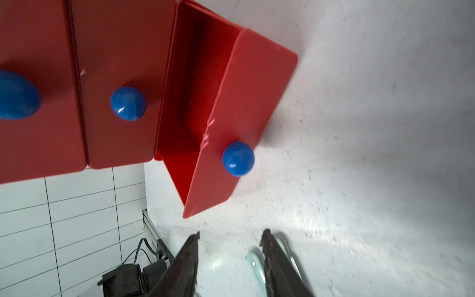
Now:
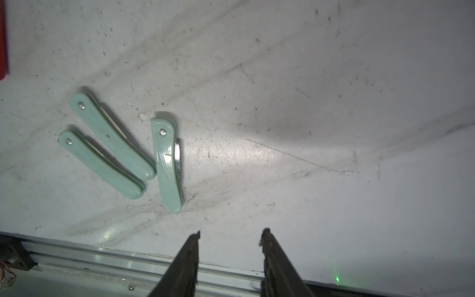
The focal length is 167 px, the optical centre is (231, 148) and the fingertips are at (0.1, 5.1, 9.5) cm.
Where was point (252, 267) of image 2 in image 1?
out of view
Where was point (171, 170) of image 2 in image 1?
out of view
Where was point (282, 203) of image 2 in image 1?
out of view
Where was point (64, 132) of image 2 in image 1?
[252, 252]
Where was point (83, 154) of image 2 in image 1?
[258, 279]
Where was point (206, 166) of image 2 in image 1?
out of view
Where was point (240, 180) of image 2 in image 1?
out of view
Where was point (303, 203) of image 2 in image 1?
out of view
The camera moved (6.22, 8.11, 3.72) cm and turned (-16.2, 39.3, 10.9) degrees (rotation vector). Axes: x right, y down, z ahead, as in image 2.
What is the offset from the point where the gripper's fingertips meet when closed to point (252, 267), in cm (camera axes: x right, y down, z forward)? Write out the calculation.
Match in image 1: out of view, so can't triangulate
Depth ≈ 20.7 cm
Right of the camera ≈ 2.6 cm
Down from the camera ≈ 13.8 cm
From the fingertips = (right, down, depth) - fingertips = (2.6, 13.8, 20.7) - (0.1, 5.1, 9.5) = (2.5, 8.7, 11.2) cm
Between the fingers? no
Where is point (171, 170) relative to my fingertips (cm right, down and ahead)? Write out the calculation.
Match in image 1: out of view, so can't triangulate
Depth ≈ 16.0 cm
Right of the camera = (x - centre x) * depth / focal length = (171 - 231) * 16.0 / 167 = -5.7 cm
Down from the camera = (y - centre y) * depth / focal length = (170 - 148) * 16.0 / 167 = 2.1 cm
From the fingertips = (right, down, depth) - fingertips = (-5.7, 2.1, 16.0) - (0.1, 5.1, 9.5) = (-5.8, -3.0, 6.5) cm
Between the fingers? no
